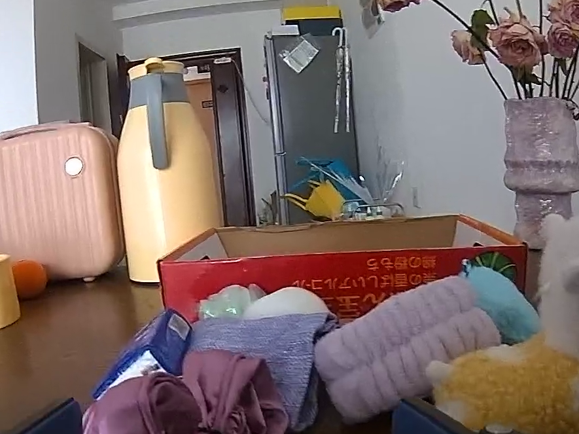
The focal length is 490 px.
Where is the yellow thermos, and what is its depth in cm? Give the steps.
Location: (161, 177)
Opposite edges: (117, 174), (214, 163)
Span in the image = √((214 - 117)² + (174 - 163)²) = 98 px
Actual span ≈ 13.6 cm
Distance = focal length × actual span / span in the image = 490 × 13.6 / 98 = 68.0 cm
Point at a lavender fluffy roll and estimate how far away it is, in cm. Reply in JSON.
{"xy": [406, 360], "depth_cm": 23.8}
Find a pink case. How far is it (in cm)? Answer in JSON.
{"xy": [30, 209], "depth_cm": 69.0}
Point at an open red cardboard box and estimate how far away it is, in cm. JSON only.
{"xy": [341, 262], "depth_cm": 39.9}
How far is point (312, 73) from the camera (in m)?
3.07
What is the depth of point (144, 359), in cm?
28.1
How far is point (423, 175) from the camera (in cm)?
189.0
